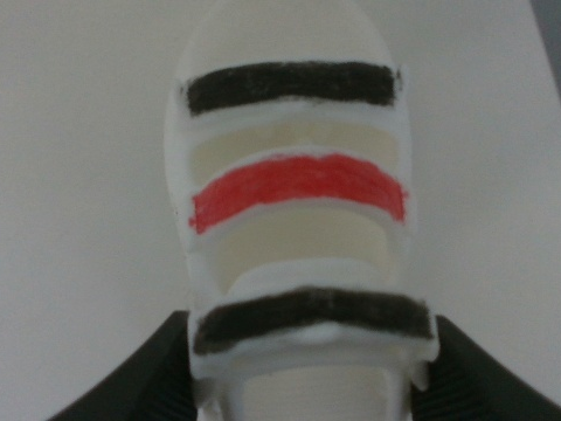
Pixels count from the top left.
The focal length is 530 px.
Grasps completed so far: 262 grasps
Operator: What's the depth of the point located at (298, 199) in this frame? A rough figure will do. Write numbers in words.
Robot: nine centimetres
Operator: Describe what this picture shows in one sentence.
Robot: A rounded white object with black and red bands across it is seen close up between dark gripper fingers, against a plain pale surface.
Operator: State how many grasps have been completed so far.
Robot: 262 grasps have been completed so far.
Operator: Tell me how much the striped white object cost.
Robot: I can't tell its price from the photo.
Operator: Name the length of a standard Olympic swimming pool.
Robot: 50 metres
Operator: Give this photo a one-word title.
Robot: Stripes
